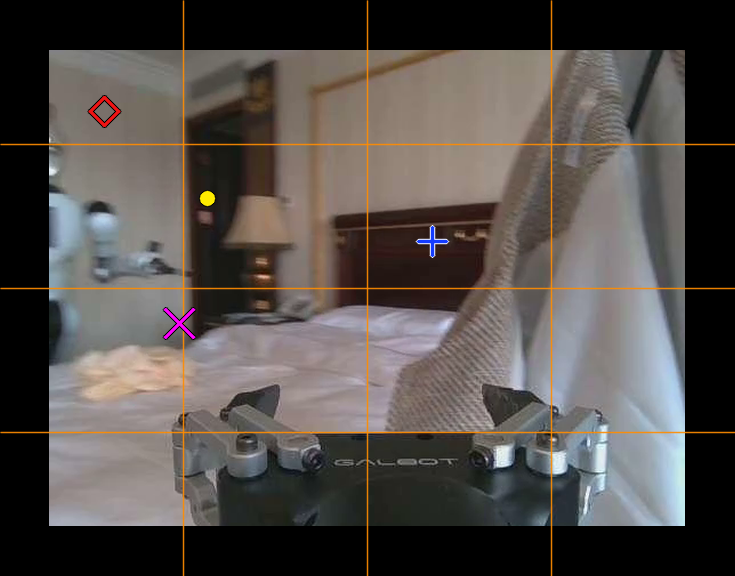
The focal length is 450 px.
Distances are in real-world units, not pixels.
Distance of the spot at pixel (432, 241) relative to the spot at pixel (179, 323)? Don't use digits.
two hundred fifty centimetres
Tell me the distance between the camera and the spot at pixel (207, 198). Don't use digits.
three hundred eighty-one centimetres
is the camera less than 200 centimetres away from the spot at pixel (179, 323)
no
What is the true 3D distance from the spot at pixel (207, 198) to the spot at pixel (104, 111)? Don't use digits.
ninety-six centimetres
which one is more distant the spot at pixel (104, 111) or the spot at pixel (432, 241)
the spot at pixel (104, 111)
